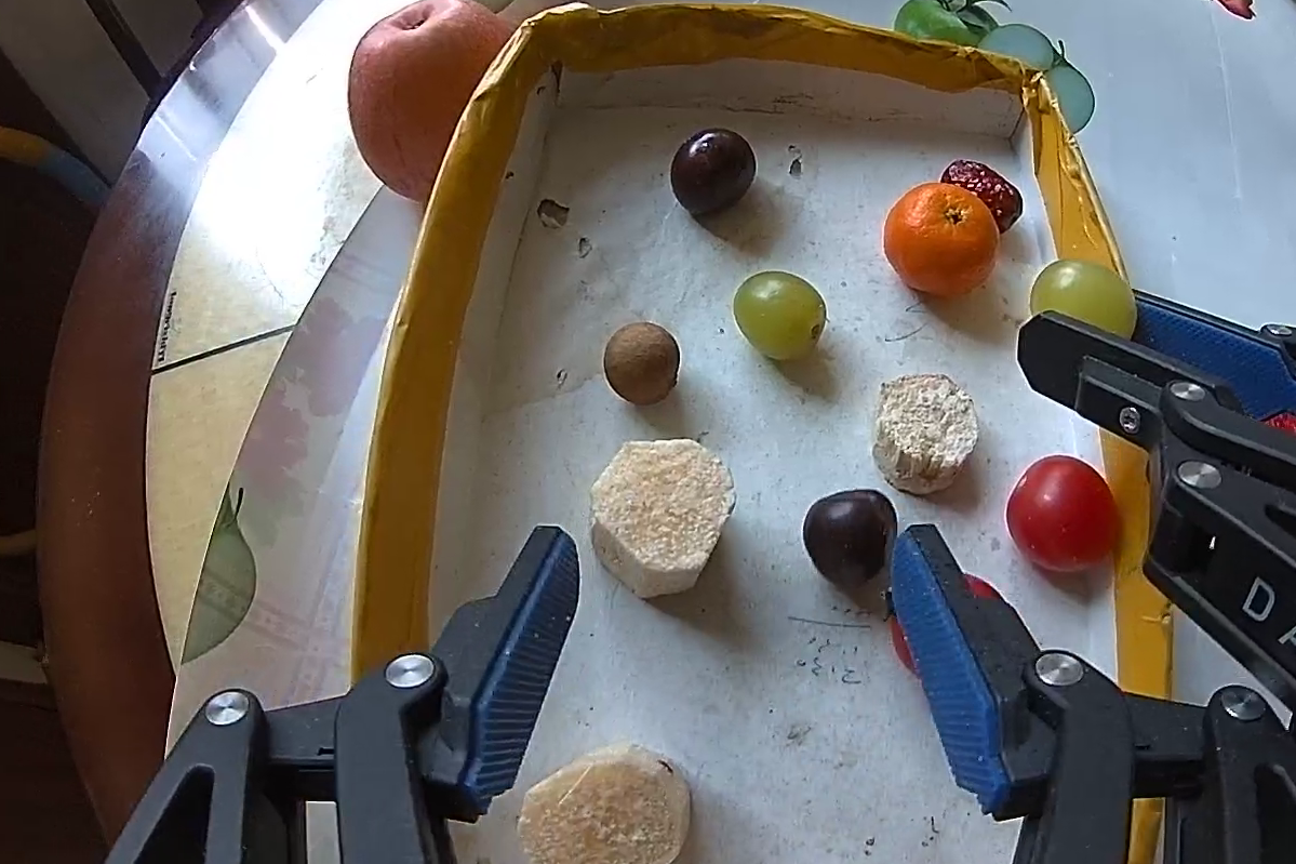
In this photo, the way the dark cherry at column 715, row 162 must go, left or right, to reach the small orange at column 937, row 240 is right.
Since the dark cherry won't move, the large apple must go to the right in the image to meet it.
To reach the green grape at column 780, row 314, the large apple would have to move horizontally in the image, toward the right.
the on-screen vertical direction for getting the dark cherry to the green grape is down
The way the small orange at column 937, row 240 must go, vertically in the frame, to land at the large apple is up.
